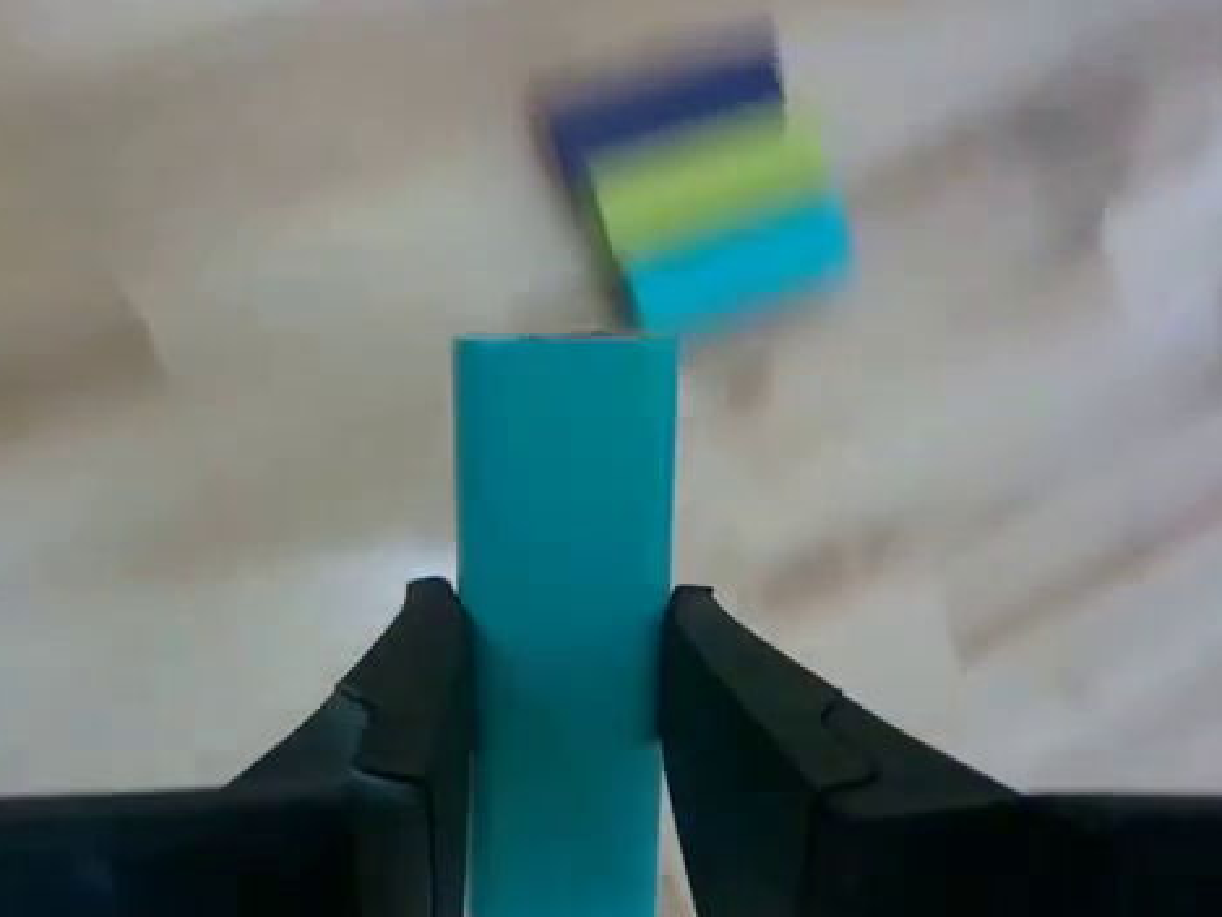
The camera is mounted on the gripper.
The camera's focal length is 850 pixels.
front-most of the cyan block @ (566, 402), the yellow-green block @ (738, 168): cyan block
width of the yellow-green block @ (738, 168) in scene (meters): 0.030
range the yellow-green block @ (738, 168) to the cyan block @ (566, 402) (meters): 0.195
